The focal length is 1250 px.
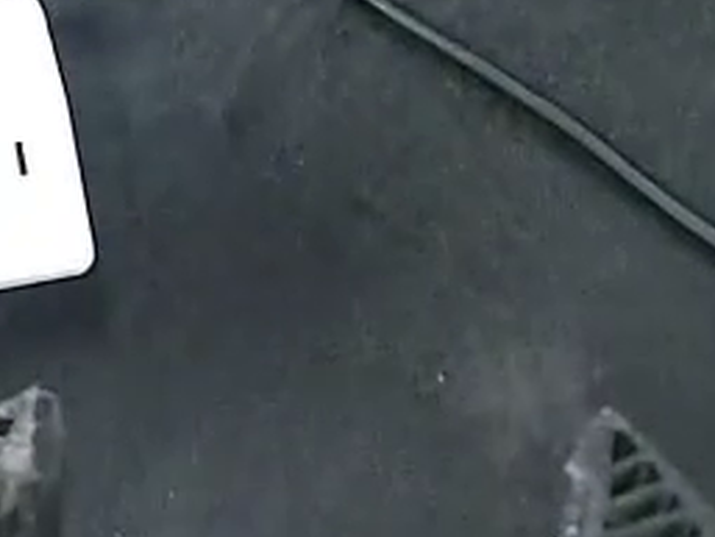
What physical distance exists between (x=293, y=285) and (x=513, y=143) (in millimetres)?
48

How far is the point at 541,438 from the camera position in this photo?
235 millimetres

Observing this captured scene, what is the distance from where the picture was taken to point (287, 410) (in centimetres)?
22.9

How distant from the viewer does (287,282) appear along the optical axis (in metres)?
0.230

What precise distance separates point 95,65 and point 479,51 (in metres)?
0.071

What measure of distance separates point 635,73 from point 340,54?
2.15 inches

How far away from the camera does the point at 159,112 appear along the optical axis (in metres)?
0.229

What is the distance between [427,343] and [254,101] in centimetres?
5.5

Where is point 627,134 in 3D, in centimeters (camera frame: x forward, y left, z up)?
(24.0, -4.9, 2.5)

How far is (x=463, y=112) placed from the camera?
0.775 feet

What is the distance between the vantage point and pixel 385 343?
0.232m

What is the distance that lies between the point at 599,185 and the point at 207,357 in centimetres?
7.9

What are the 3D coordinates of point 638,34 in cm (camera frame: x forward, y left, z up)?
(24.1, -5.1, 4.3)

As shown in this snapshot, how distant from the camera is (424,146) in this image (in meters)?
0.235

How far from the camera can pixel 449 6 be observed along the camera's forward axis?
9.34 inches

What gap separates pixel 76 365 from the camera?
0.225 m

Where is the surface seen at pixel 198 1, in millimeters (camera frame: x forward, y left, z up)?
(231, 29, 50)

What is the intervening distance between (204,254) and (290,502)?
48 millimetres
